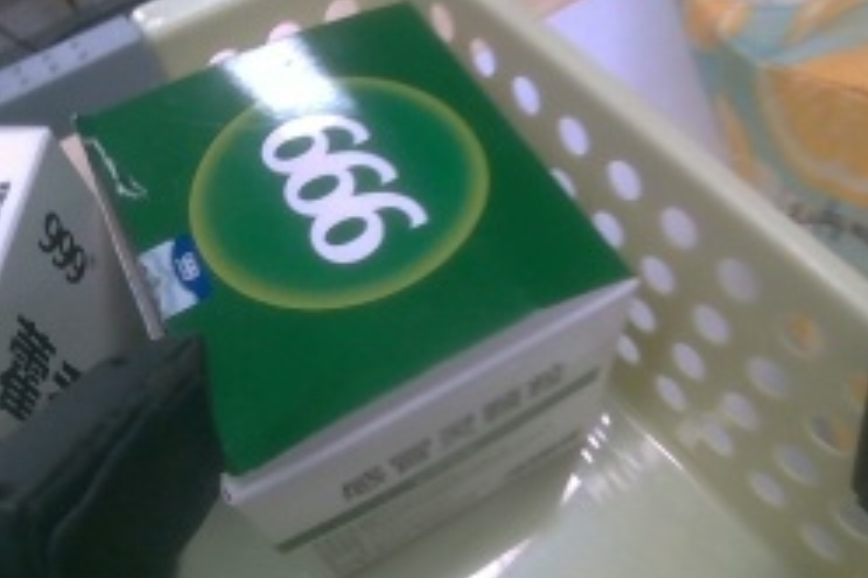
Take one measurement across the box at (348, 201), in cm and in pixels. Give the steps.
Actual size ≈ 10.5 cm
Edge pixels: (280, 43), (477, 496)
Size in the image = √((477 − 280)² + (496 − 43)²) = 494 px
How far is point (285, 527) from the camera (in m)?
0.13
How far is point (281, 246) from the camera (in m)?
0.13
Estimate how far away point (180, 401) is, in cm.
8.3
